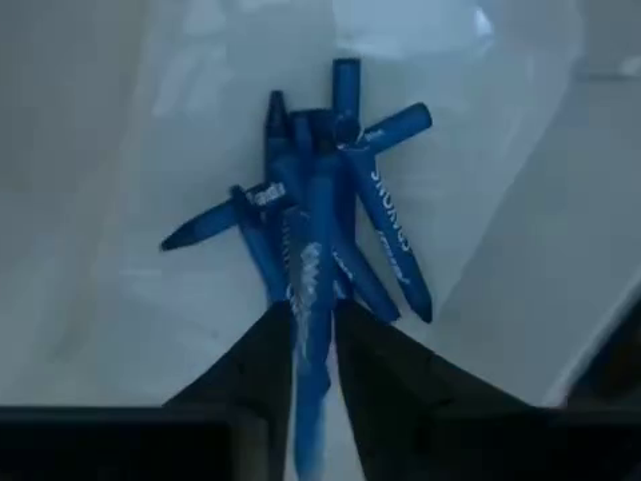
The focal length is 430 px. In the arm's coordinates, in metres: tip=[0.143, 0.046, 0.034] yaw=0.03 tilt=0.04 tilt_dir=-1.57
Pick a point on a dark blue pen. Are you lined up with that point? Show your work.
Dark blue pen: at (306, 301)
Spot straight below the gripper: (310, 305)
Gap right in the image ≈ -0.001 m
Gap up in the image ≈ 0.000 m
Image right, in the arm's axes = (cos(yaw), sin(yaw)) = (cos(0.03), sin(0.03)) = (1.000, 0.030)
Image up, in the arm's axes = (-sin(yaw), cos(yaw)) = (-0.030, 1.000)
Move = gap right × image right + gap up × image up = -0.001 × (1.000, 0.030) + 0.000 × (-0.030, 1.000) = (-0.001, 0.000) m
Target = tip + move = (0.143, 0.046) + (-0.001, 0.000) = (0.142, 0.046) m
Length of the move = √((-0.001)² + 0.000²) = 0.001 m
Lined up (within 0.02 m)? 0.001 < 0.02, so yes
